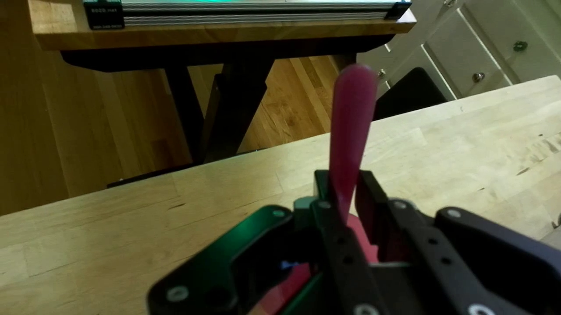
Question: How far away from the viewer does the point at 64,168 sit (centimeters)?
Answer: 104.2

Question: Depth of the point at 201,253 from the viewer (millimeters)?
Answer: 98

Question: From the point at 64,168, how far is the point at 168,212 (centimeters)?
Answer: 100.8

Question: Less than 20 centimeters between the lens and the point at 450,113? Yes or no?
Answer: no

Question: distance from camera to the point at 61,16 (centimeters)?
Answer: 37.3

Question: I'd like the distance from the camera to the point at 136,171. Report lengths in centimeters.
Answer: 110.9

